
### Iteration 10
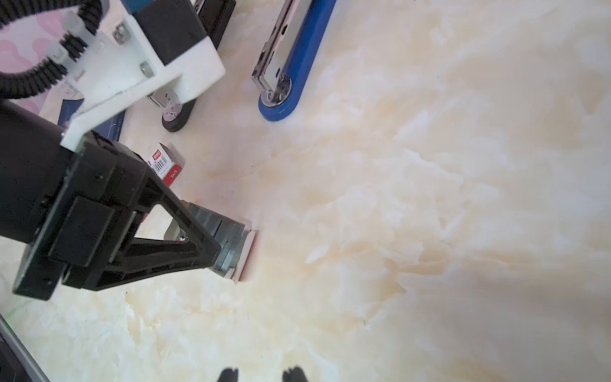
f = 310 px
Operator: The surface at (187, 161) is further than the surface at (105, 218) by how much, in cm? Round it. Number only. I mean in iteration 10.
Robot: 17
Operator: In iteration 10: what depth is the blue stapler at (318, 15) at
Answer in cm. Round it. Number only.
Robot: 27

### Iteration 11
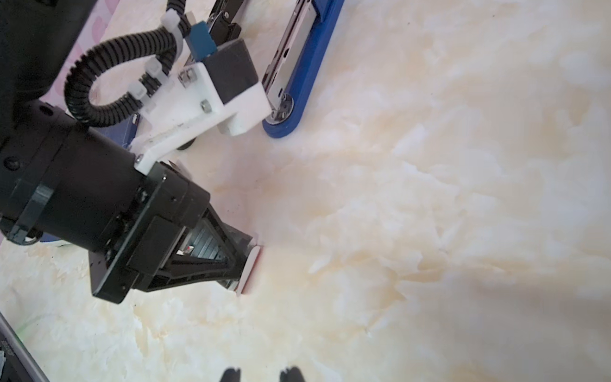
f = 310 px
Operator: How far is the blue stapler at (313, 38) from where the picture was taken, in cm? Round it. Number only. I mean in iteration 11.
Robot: 29
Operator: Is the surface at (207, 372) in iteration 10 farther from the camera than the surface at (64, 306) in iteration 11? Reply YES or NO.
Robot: NO.
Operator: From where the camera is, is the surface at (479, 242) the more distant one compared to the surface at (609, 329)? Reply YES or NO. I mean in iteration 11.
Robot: YES.
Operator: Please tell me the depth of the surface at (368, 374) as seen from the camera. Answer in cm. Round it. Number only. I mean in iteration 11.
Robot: 17
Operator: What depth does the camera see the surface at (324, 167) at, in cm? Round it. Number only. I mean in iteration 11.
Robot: 24
